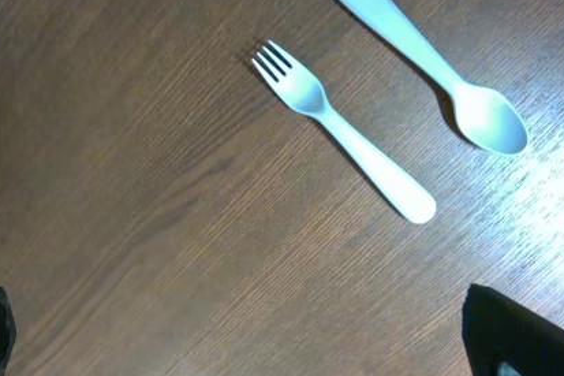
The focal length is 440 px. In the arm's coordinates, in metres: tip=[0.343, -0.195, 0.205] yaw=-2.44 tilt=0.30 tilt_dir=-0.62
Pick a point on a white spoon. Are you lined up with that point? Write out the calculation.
White spoon: at (490, 122)
Going straight down, the gripper lands at: (251, 158)
Gap right in the image ≈ 0.154 m
Gap up in the image ≈ 0.027 m
Image right, in the arm's axes = (cos(yaw), sin(yaw)) = (cos(-2.44), sin(-2.44)) = (-0.764, -0.645)
Image up, in the arm's axes = (-sin(yaw), cos(yaw)) = (0.645, -0.764)
Move = gap right × image right + gap up × image up = 0.154 × (-0.764, -0.645) + 0.027 × (0.645, -0.764) = (-0.100, -0.120) m
Goal = tip + move = (0.343, -0.195) + (-0.100, -0.120) = (0.243, -0.315) m
Distance to move = √((-0.100)² + (-0.120)²) = 0.156 m
Lined up (within 0.02 m)? 0.156 ≥ 0.02, so no
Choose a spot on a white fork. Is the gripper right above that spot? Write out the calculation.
White fork: at (290, 78)
Going straight down, the gripper lands at: (251, 158)
Gap right in the image ≈ 0.025 m
Gap up in the image ≈ 0.054 m
Image right, in the arm's axes = (cos(yaw), sin(yaw)) = (cos(-2.44), sin(-2.44)) = (-0.764, -0.645)
Image up, in the arm's axes = (-sin(yaw), cos(yaw)) = (0.645, -0.764)
Move = gap right × image right + gap up × image up = 0.025 × (-0.764, -0.645) + 0.054 × (0.645, -0.764) = (0.016, -0.057) m
Goal = tip + move = (0.343, -0.195) + (0.016, -0.057) = (0.359, -0.252) m
Distance to move = √(0.016² + (-0.057)²) = 0.059 m
Lined up (within 0.02 m)? 0.059 ≥ 0.02, so no
